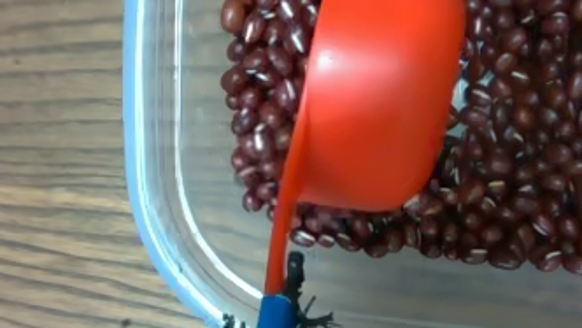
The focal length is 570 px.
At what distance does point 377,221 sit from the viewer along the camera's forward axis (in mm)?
156

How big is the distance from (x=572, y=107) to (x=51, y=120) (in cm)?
16.7

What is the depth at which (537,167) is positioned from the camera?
0.489 ft

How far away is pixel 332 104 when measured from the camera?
10.9 cm

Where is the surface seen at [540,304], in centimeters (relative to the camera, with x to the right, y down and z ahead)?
(7.6, 4.3, 17.4)

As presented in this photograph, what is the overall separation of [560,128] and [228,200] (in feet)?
0.34

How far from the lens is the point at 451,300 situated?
17.9 cm

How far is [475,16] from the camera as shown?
14.6 cm

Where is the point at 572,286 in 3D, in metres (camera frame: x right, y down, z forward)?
(0.084, 0.037, 0.172)

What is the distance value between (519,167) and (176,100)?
0.11 m

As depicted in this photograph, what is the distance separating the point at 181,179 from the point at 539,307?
12.1cm

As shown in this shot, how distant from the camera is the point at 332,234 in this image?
0.16 meters

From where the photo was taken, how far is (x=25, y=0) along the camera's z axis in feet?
0.66

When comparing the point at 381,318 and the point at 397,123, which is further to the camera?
the point at 381,318

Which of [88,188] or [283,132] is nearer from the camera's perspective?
[283,132]

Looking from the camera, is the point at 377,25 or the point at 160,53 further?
the point at 160,53

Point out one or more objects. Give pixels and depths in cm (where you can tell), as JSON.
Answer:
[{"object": "orange scoop", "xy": [377, 69], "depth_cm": 10.9}, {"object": "clear tub", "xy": [167, 192]}]

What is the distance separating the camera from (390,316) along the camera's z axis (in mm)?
184
